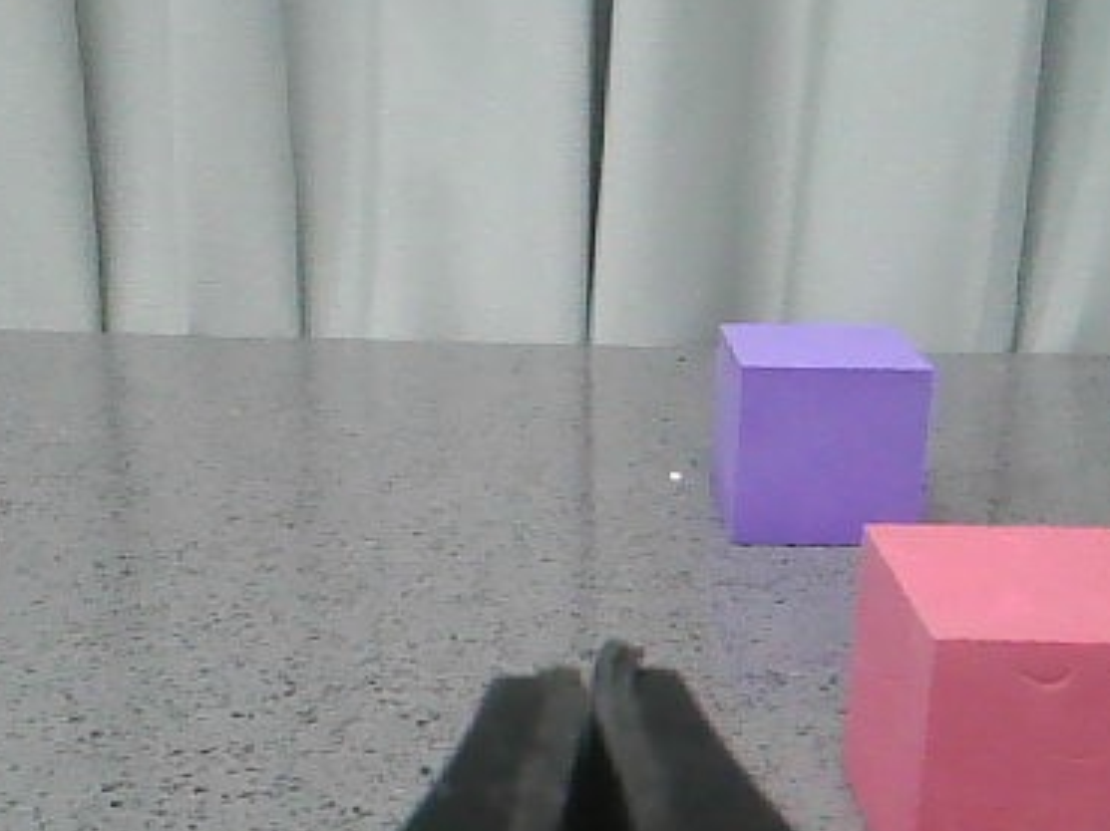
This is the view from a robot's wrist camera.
Do you know how wide the purple cube near [821, 431] is?
A. 0.033 m
B. 0.067 m
B.
The pink-red cube near [1042, 718] or the purple cube near [821, 431]: which one is farther away from the camera?
A. the purple cube
B. the pink-red cube
A.
Can you tell me whether the table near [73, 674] or the curtains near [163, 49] is closer to the camera?
A. the curtains
B. the table
B.
What's the length of the vector from the pink-red cube near [1042, 718] to the table?
A. 0.240 m
B. 0.430 m
A.
Please give distance of the purple cube near [821, 431] from the curtains.
A. 0.824 m
B. 0.389 m
B.
